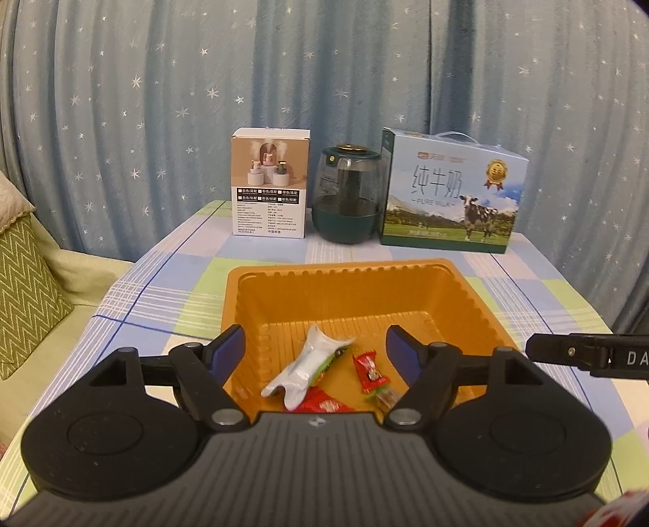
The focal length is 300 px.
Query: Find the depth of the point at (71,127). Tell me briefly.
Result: Around 66.0cm.
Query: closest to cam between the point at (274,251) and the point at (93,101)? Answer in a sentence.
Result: The point at (274,251) is closer.
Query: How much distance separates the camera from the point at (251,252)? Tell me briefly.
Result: 49.6cm.
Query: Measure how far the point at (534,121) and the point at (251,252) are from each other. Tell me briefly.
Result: Just about 74.7cm.
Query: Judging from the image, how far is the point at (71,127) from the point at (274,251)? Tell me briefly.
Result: About 83.1cm.
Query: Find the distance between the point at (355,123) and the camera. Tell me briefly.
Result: 68.9cm from the camera.
